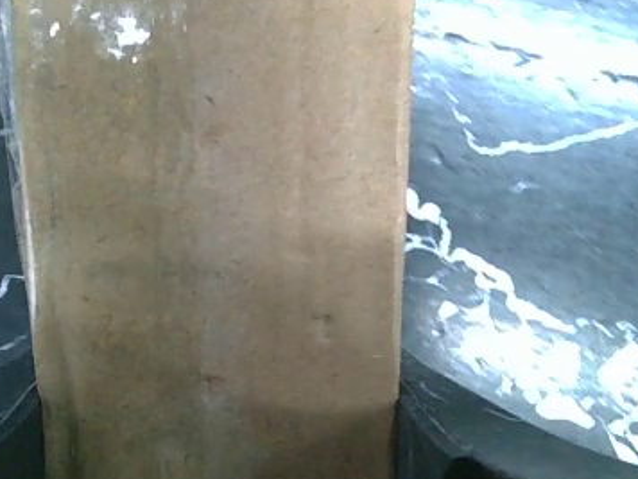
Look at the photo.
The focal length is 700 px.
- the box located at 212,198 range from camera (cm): 8.8
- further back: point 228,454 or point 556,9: point 556,9
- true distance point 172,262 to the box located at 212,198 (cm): 1.0
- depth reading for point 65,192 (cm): 8.5
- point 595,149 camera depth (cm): 18.3
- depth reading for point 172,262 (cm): 8.9
